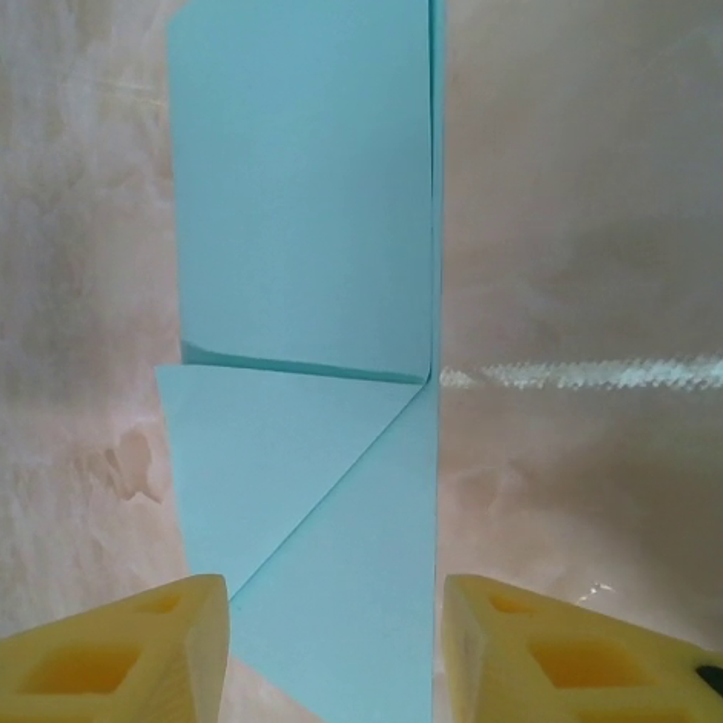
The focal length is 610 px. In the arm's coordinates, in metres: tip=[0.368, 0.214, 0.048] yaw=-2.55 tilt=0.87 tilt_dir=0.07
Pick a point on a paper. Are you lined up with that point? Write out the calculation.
Paper: at (300, 402)
Spot straight below the gripper: (477, 543)
Error right in the image ≈ -0.052 m
Error up in the image ≈ 0.025 m
Image right, in the arm's axes = (cos(yaw), sin(yaw)) = (cos(-2.55), sin(-2.55)) = (-0.830, -0.558)
Image up, in the arm's axes = (-sin(yaw), cos(yaw)) = (0.558, -0.830)
Move = error right · image right + error up · image up = -0.052 · (-0.830, -0.558) + 0.025 · (0.558, -0.830) = (0.057, 0.008) m
New position = tip + move = (0.368, 0.214) + (0.057, 0.008) = (0.425, 0.222) m
Distance to move = √(0.057² + 0.008²) = 0.058 m
Lined up (within 0.02 m)? 0.058 ≥ 0.02, so no
